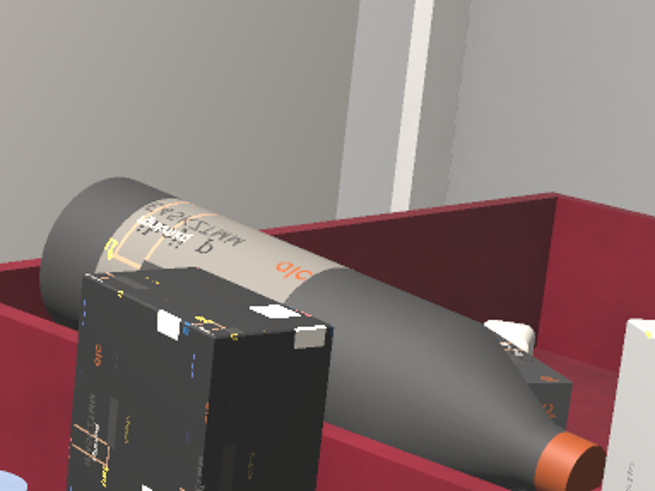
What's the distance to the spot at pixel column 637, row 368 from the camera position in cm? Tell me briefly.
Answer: Around 56.2cm.
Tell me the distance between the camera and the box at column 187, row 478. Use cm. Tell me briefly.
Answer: Around 66.2cm.
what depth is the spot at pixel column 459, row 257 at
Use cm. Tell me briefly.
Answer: 126.4cm, roughly.
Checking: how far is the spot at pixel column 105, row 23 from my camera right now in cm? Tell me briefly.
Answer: Close to 146.1cm.
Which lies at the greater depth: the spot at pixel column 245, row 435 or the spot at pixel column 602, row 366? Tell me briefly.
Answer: Looks like the spot at pixel column 602, row 366.
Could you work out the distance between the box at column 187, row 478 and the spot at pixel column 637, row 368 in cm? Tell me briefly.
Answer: About 18.5cm.
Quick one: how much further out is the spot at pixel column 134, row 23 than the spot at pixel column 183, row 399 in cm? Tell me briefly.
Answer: Looks like 83.4cm.
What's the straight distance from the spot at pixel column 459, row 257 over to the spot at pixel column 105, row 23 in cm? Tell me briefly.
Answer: I'd say 38.5cm.
